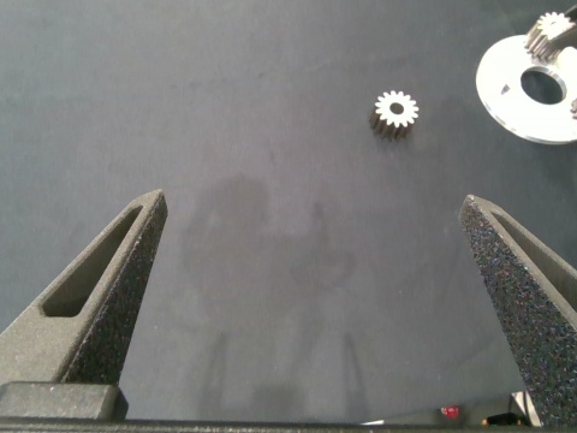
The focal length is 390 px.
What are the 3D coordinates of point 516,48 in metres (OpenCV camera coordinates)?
(0.261, -0.192, 0.447)

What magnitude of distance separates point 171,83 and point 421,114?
0.882 feet

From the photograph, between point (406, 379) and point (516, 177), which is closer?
point (406, 379)

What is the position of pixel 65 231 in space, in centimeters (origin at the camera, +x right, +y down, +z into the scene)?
(-20.4, 1.4, 35.1)

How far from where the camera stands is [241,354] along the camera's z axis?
32.3 cm

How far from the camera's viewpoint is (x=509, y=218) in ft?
0.36

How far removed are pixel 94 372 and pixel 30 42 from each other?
486 millimetres

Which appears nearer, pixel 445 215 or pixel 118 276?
pixel 118 276

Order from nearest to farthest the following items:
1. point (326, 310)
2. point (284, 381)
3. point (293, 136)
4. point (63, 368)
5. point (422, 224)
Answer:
point (63, 368) → point (284, 381) → point (326, 310) → point (422, 224) → point (293, 136)

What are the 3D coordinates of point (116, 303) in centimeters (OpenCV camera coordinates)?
(-3.8, 1.9, 8.5)

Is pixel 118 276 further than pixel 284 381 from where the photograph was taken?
No

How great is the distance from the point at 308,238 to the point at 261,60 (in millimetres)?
212

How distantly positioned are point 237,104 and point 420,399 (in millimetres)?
326

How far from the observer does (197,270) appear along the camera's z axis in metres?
0.35

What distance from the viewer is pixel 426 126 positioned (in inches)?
16.11

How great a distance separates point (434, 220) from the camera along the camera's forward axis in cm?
37.2

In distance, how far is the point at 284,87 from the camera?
421 millimetres

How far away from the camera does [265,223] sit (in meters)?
0.36

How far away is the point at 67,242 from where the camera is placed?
0.35 metres

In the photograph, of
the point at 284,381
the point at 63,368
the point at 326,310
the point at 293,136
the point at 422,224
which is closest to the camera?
the point at 63,368

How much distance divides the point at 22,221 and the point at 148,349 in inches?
6.66

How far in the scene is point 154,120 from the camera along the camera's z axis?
398 mm

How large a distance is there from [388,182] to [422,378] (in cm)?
17.9
